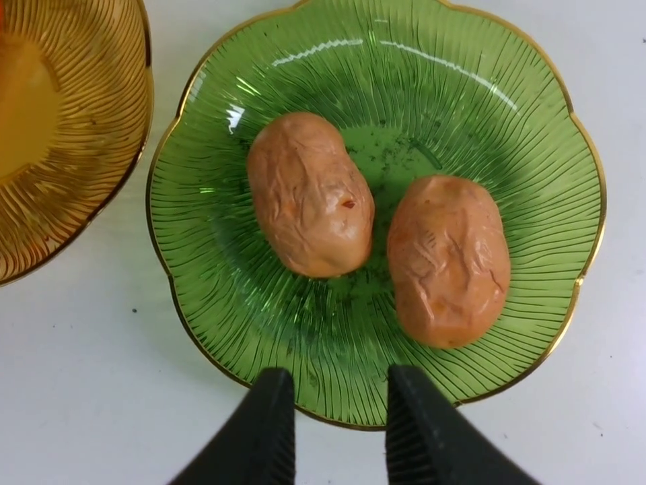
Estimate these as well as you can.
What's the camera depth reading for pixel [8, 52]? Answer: 40.1 centimetres.
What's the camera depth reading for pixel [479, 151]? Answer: 37.7 centimetres.
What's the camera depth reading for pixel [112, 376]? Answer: 37.2 centimetres.
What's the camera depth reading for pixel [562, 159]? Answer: 35.3 centimetres.
